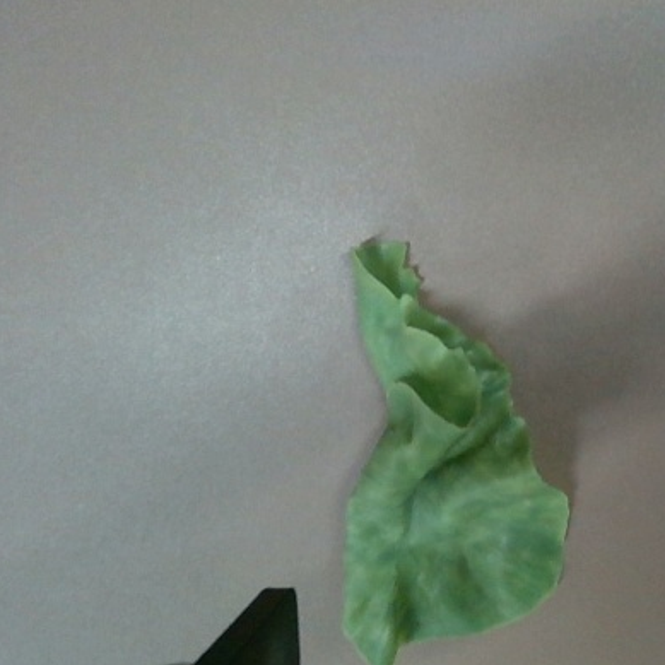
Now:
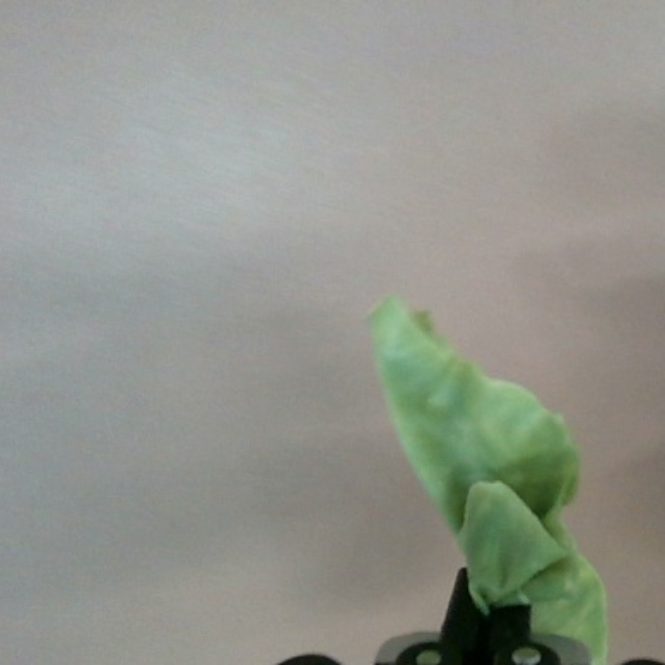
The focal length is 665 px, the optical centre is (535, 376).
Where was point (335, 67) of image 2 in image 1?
[623, 153]
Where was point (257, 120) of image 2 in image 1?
[544, 238]
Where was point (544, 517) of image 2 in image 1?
moved
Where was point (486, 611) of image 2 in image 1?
on the gripper
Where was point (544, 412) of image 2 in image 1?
moved
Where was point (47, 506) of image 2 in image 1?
out of view
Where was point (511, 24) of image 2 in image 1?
out of view
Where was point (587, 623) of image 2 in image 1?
moved
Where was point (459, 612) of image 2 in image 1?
on the gripper
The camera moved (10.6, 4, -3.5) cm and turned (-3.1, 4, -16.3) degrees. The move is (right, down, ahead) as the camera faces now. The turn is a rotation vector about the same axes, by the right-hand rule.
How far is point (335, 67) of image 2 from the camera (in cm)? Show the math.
Same point in image 1: (623, 153)
Lens distortion: small
With the camera's turn undone = (623, 153) rotated by (3.1, -4, 16.3) degrees = (642, 143)
Shift in x = 642 - 335 = 307 px
Pixels from centre = 642 - 535 = 107 px
Depth = (focal length × move right - pixels from centre × move ahead) / shift = (665 × 10.6 - 107 × (-3.5)) / 307 = (7049 - (-374.5)) / 307 = 7423.5 / 307 = 24.2 cm
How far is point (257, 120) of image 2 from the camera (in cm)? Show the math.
Same point in image 1: (544, 238)
Lens distortion: small
With the camera's turn undone = (544, 238) rotated by (3.1, -4, 16.3) degrees = (542, 202)
Shift in x = 542 - 257 = 285 px
Pixels from centre = 542 - 535 = 7 px
Depth = (focal length × move right - pixels from centre × move ahead) / shift = (665 × 10.6 - 7 × (-3.5)) / 285 = (7049 - (-24.5)) / 285 = 7073.5 / 285 = 24.8 cm
